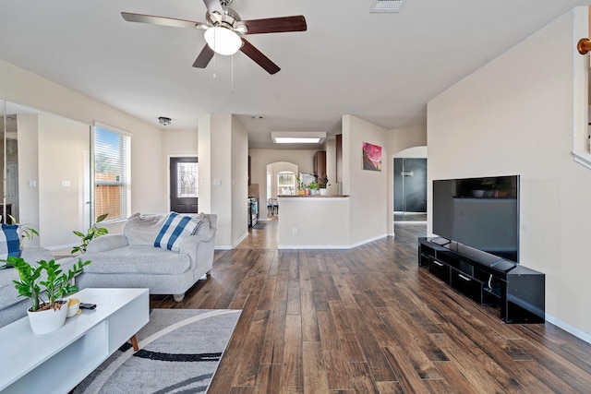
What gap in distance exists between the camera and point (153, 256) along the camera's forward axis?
263cm

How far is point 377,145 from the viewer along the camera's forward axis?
584cm

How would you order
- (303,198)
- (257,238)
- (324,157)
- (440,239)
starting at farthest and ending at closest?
1. (324,157)
2. (257,238)
3. (303,198)
4. (440,239)

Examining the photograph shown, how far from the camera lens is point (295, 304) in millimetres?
2561

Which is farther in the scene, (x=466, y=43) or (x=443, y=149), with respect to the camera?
(x=443, y=149)

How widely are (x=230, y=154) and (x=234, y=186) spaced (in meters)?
0.66

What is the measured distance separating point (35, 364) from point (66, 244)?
3.57 m

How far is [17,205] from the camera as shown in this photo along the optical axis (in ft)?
10.4

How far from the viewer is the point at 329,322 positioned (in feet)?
7.29

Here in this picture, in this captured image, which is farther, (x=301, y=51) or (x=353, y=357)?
(x=301, y=51)

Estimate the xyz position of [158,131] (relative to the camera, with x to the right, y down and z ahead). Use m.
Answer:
(-3.32, -1.59, 6.16)

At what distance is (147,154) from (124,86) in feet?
7.98

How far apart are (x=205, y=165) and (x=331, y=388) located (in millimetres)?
4302

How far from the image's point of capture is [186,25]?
1832mm

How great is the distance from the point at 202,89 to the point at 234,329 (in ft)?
10.5

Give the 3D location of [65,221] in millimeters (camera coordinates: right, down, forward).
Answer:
(-3461, 375, 3818)

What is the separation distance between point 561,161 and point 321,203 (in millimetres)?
3374

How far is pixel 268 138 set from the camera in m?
7.36

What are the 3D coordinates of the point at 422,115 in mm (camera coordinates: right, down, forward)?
(2482, -1588, 4969)

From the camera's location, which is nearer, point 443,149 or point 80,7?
point 80,7

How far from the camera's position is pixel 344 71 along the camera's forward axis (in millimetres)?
3133

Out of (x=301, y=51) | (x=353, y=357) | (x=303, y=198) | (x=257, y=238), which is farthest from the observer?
(x=257, y=238)

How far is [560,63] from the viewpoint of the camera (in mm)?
2137
